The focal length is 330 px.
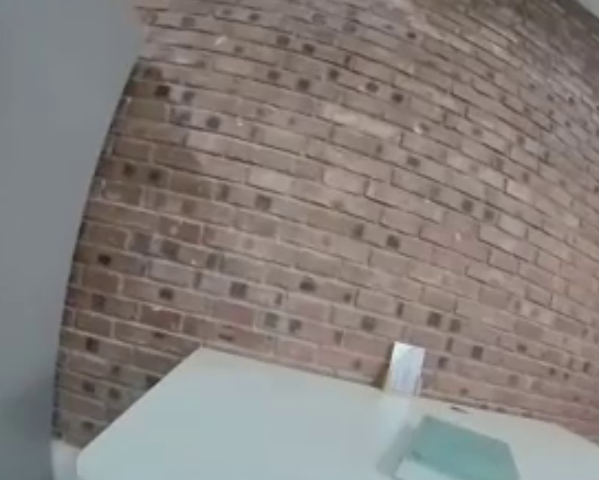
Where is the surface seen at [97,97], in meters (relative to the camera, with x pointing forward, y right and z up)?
(0.701, -0.445, 0.340)

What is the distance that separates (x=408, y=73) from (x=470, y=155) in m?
0.300

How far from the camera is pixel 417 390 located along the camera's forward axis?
799 millimetres

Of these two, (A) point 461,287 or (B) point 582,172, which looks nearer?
(A) point 461,287

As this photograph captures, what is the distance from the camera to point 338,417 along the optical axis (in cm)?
53.1

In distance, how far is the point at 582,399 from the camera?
3.014 ft

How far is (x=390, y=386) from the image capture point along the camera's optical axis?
0.798 m

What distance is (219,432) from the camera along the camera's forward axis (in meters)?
0.366

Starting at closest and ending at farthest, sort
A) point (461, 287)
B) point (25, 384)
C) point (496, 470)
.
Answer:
point (496, 470), point (25, 384), point (461, 287)

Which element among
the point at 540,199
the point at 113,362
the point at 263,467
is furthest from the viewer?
the point at 540,199

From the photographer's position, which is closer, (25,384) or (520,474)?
(520,474)

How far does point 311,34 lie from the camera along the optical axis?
3.105 feet

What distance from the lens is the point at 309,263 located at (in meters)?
0.861

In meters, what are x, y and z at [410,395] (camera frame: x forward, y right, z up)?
(0.794, 0.303, -0.406)

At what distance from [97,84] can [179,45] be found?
0.310 m

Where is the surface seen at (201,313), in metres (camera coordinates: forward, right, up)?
(0.812, -0.250, -0.180)

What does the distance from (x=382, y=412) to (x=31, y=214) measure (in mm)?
810

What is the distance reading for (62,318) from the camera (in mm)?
768

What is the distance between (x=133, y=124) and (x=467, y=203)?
947 mm

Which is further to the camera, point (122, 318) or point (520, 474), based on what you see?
point (122, 318)

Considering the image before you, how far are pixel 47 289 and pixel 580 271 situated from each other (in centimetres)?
158.0

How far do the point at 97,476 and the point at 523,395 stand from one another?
3.887 ft

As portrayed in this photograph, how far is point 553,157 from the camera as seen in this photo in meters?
1.007
